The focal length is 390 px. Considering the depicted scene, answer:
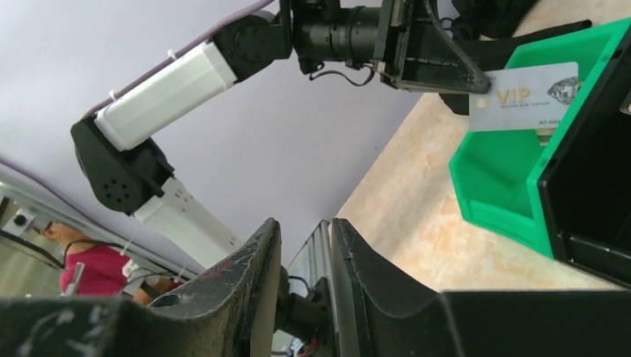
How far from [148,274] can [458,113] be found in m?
0.776

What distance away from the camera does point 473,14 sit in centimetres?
63.1

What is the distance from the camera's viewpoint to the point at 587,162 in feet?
0.874

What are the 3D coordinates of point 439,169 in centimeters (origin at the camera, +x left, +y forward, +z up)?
(-18.2, 56.3, 1.3)

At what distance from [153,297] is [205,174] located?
326 mm

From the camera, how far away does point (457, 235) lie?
1.477ft

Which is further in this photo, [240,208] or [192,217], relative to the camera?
[240,208]

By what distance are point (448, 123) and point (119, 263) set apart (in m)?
0.786

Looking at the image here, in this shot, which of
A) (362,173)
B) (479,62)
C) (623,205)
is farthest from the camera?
(362,173)

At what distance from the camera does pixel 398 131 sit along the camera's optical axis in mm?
784

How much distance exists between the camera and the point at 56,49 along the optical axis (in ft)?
2.436

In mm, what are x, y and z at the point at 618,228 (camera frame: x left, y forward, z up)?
(-223, 278, -37)

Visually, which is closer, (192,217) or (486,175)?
(486,175)

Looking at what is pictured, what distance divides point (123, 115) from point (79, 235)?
0.573 meters

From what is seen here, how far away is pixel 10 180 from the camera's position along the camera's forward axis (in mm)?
827

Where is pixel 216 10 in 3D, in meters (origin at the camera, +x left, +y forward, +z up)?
(0.190, 0.733, 0.324)

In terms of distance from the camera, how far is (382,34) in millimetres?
354

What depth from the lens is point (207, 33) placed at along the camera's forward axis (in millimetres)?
405

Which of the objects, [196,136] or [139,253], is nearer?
[196,136]

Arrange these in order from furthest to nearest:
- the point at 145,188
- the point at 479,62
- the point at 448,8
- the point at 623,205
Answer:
the point at 448,8
the point at 479,62
the point at 145,188
the point at 623,205

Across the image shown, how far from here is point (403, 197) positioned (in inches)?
24.35

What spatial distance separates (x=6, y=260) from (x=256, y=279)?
14.539ft

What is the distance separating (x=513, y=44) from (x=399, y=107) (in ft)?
1.033
